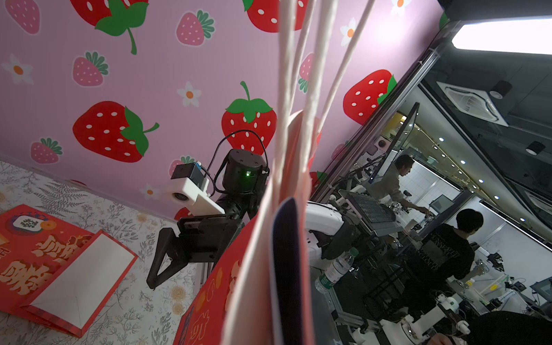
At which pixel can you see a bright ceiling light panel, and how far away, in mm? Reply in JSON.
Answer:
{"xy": [537, 35], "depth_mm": 437}

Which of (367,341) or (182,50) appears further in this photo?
(367,341)

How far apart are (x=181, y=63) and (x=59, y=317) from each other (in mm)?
556

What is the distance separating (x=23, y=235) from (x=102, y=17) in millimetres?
472

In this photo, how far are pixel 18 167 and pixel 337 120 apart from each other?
2.840ft

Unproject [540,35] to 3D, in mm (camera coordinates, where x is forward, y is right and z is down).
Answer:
(433, 487, -233)

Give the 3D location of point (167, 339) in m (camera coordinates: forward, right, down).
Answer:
(0.472, -0.229, 0.334)

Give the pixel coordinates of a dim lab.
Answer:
[422, 207]

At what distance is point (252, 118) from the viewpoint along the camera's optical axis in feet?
2.262

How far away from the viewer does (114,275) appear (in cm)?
50.8

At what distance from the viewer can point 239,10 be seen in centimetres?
57.4

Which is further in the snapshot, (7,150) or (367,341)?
(367,341)

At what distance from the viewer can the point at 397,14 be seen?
623 mm

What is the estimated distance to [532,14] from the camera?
17.64 inches

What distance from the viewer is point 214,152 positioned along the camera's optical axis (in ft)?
2.355

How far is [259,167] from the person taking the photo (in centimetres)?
37.1

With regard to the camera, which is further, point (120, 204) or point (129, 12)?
point (120, 204)

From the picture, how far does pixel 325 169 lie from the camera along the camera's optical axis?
81.1 cm

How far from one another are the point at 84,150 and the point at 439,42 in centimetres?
102.5
